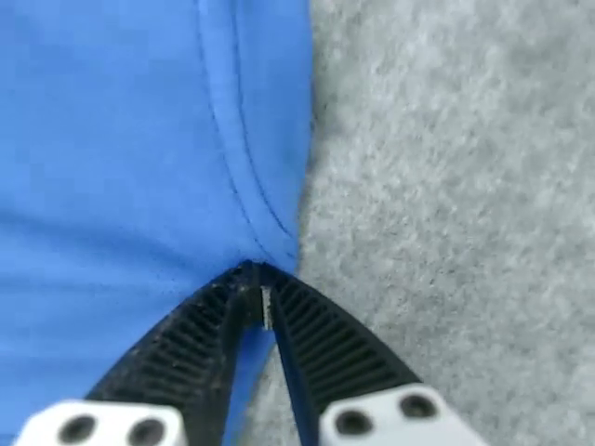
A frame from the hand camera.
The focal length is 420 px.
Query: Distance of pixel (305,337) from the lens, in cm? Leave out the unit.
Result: 9.8
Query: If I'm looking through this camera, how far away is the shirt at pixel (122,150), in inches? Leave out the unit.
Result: 4.4
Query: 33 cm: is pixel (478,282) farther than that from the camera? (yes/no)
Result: No.
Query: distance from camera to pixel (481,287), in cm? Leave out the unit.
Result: 13.4
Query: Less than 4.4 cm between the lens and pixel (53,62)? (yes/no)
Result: No.
